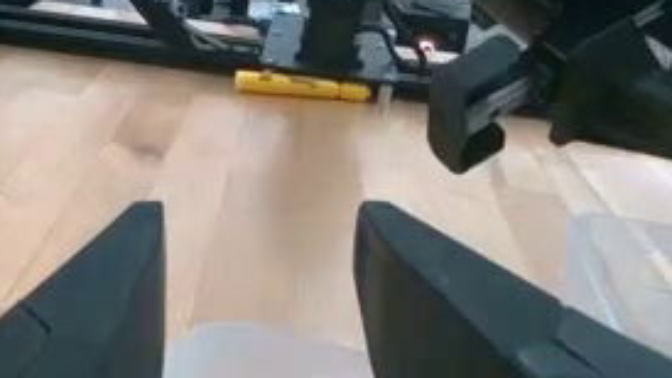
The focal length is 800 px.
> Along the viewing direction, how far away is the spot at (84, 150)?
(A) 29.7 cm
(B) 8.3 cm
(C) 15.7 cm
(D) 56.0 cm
(D) 56.0 cm
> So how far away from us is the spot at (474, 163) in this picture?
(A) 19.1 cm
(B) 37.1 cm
(B) 37.1 cm
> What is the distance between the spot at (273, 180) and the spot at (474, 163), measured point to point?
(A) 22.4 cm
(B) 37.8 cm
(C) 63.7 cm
(A) 22.4 cm
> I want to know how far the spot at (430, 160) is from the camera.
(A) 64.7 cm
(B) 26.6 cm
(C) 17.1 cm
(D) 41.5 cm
(A) 64.7 cm
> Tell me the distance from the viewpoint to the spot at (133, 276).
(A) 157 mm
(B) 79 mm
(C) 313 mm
(B) 79 mm
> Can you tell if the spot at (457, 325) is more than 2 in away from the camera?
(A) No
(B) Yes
(B) Yes
